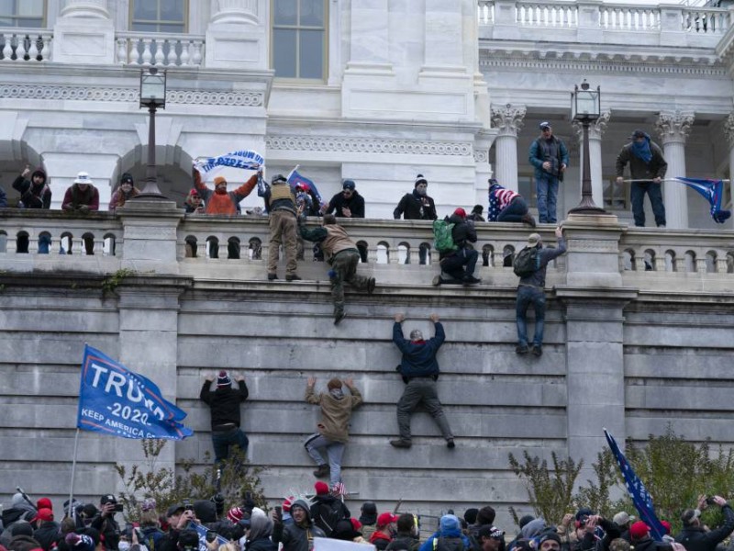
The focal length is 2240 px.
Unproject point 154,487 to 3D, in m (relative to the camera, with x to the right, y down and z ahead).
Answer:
(-3.29, 3.27, 34.66)

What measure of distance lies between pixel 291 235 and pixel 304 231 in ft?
0.84

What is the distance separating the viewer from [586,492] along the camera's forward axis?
3519 centimetres

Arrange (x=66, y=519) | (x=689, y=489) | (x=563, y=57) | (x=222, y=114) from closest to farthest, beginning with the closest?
(x=66, y=519) < (x=689, y=489) < (x=222, y=114) < (x=563, y=57)

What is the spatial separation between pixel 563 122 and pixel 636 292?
35572 millimetres

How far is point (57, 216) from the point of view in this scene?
37.8 m

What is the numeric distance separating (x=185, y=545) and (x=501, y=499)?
1199 centimetres

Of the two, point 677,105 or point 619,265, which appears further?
point 677,105

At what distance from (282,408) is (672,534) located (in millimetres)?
7647

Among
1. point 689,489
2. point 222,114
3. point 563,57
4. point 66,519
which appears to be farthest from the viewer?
point 563,57

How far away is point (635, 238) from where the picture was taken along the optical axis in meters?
39.1

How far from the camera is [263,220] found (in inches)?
1513

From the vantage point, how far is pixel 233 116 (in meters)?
48.2

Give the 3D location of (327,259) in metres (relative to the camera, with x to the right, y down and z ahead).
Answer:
(-0.68, -0.27, 38.16)

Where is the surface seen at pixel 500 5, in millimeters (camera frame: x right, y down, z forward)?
(4301, -8706, 72125)

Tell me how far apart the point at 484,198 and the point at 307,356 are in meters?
14.2

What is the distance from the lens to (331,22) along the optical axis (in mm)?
52188

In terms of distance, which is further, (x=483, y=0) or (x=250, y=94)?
(x=483, y=0)

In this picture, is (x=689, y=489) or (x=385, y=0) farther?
(x=385, y=0)

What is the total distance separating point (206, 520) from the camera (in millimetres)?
29547

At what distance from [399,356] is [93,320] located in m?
5.18

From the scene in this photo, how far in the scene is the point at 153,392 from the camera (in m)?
33.1

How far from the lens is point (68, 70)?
47.9m
